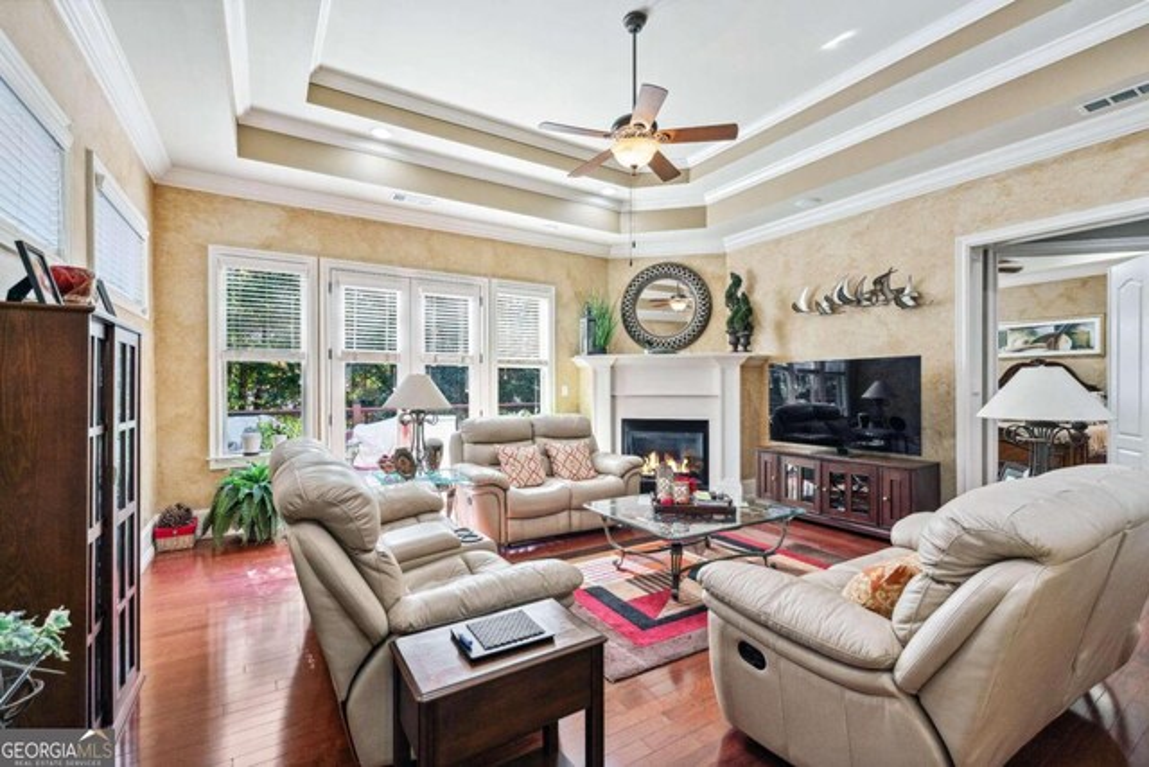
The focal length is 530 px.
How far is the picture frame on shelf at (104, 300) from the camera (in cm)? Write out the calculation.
Endpoints: (96, 278), (111, 315)
Actual size ≈ 16.9 cm
Apparent size = sqrt((111 - 96)^2 + (315 - 278)^2) = 40 px
Distance = focal length * actual size / apparent size = 530 * 16.9 / 40 = 223.9 cm
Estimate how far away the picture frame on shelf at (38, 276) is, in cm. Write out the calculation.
Endpoints: (25, 240), (51, 305)
Actual size ≈ 23.1 cm
Apparent size = sqrt((51 - 25)^2 + (305 - 240)^2) = 70 px
Distance = focal length * actual size / apparent size = 530 * 23.1 / 70 = 174.9 cm
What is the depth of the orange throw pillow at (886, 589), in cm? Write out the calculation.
Endpoints: (913, 553), (874, 613)
Actual size ≈ 23.5 cm
Apparent size = sqrt((913 - 874)^2 + (613 - 553)^2) = 72 px
Distance = focal length * actual size / apparent size = 530 * 23.5 / 72 = 173.0 cm
